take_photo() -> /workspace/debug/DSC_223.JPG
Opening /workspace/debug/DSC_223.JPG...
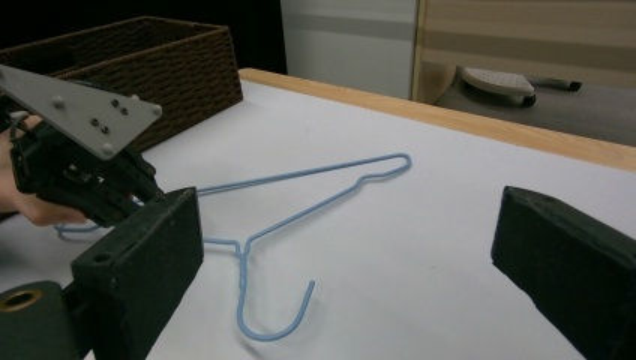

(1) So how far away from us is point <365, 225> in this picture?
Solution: approx. 30.6 centimetres
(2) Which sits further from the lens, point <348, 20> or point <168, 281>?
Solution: point <348, 20>
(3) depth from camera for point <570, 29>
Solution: approx. 107.8 centimetres
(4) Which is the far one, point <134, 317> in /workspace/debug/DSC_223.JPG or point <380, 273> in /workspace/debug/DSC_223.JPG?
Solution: point <380, 273> in /workspace/debug/DSC_223.JPG
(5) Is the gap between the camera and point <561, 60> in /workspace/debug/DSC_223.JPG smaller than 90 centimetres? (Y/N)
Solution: N
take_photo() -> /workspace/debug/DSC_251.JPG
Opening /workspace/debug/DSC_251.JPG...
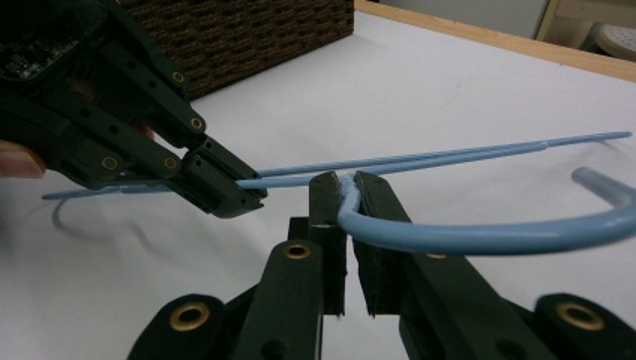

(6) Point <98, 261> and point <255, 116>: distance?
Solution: approx. 16.3 centimetres
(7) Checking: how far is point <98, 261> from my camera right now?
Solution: approx. 19.0 centimetres
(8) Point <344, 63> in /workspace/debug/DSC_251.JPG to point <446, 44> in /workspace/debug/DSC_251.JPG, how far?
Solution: approx. 12.0 centimetres
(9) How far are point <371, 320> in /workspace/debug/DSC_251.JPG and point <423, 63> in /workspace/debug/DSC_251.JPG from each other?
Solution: approx. 27.3 centimetres
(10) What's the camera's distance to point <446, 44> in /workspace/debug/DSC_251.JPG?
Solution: approx. 36.5 centimetres
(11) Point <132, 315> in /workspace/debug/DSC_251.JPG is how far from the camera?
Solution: approx. 16.4 centimetres
